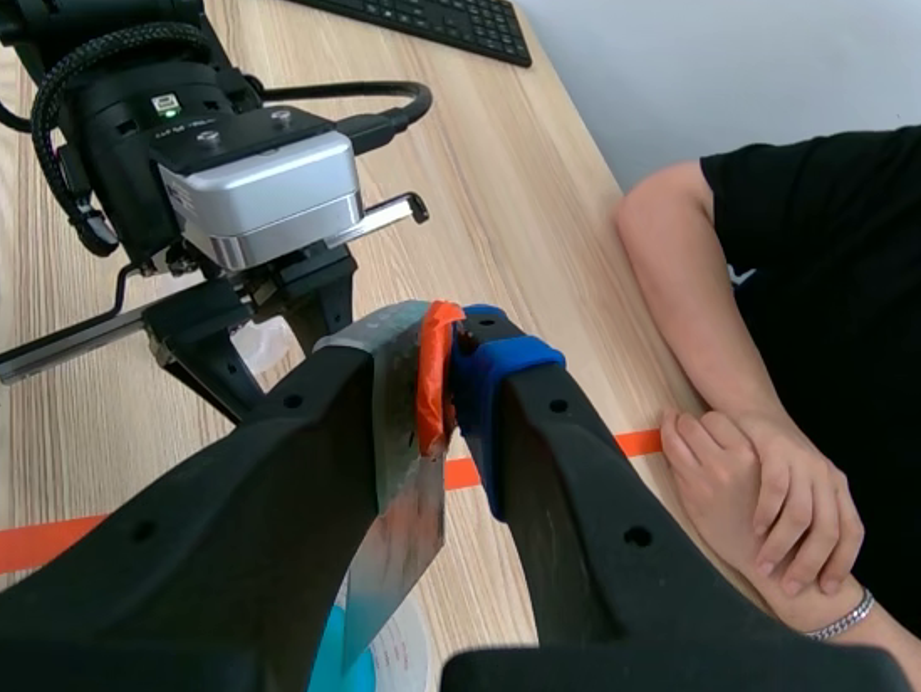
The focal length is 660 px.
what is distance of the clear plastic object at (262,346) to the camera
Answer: About 414 mm.
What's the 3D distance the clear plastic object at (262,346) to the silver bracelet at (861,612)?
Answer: About 453 mm.
